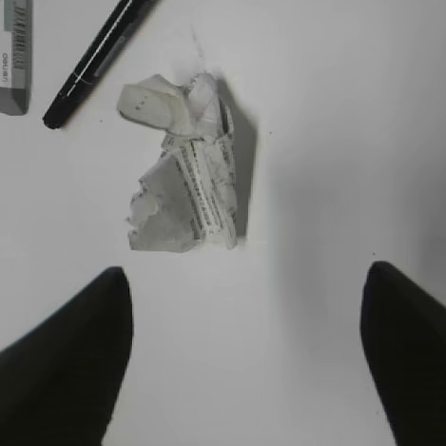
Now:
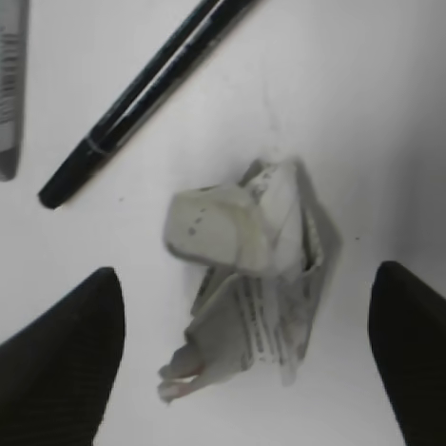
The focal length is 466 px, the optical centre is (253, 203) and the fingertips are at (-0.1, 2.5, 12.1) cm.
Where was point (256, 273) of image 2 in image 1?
[184, 136]
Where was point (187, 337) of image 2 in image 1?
[142, 185]
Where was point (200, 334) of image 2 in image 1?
[151, 183]
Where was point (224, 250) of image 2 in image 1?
[162, 121]
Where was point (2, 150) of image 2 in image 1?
[17, 88]
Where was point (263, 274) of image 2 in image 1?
[189, 137]
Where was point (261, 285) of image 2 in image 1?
[196, 159]
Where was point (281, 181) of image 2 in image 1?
[203, 82]
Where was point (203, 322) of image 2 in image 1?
[152, 174]
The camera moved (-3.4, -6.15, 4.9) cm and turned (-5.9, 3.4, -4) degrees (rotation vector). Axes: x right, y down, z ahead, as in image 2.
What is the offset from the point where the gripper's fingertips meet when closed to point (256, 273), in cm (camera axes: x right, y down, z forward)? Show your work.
In image 1: (184, 136)
Lens distortion: small
With the camera's turn undone = (184, 136) rotated by (5.9, -3.4, 4) degrees = (160, 79)
Shift in y = 79 - 273 = -194 px
Pixels from centre = 79 - 203 = -124 px
Depth = (focal length * move down - pixels from centre * move ahead) / shift = (466 * (-6.15) - (-124) * 4.9) / (-194) = (-2865.9 - (-607.6)) / (-194) = -2258.3 / (-194) = 11.6 cm
Right of the camera = (x - centre x) * depth / focal length = (256 - 253) * 11.6 / 466 = 0.1 cm
Down from the camera = (y - centre y) * depth / focal length = (273 - 203) * 11.6 / 466 = 1.7 cm
Offset = (right, down, depth) - fingertips = (0.1, 1.7, 11.6) - (-0.1, 2.5, 12.1) = (0.2, -0.8, -0.5) cm
Between the fingers? yes
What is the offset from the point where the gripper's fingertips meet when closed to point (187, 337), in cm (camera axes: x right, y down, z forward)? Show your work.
In image 1: (142, 185)
Lens distortion: small
With the camera's turn undone = (142, 185) rotated by (5.9, -3.4, 4) degrees = (114, 127)
Shift in y = 127 - 337 = -210 px
Pixels from centre = 127 - 203 = -76 px
Depth = (focal length * move down - pixels from centre * move ahead) / shift = (466 * (-6.15) - (-76) * 4.9) / (-210) = (-2865.9 - (-372.4)) / (-210) = -2493.5 / (-210) = 11.9 cm
Right of the camera = (x - centre x) * depth / focal length = (187 - 253) * 11.9 / 466 = -1.7 cm
Down from the camera = (y - centre y) * depth / focal length = (337 - 203) * 11.9 / 466 = 3.4 cm
Offset = (right, down, depth) - fingertips = (-1.7, 3.4, 11.9) - (-0.1, 2.5, 12.1) = (-1.6, 0.9, -0.2) cm
Between the fingers? yes
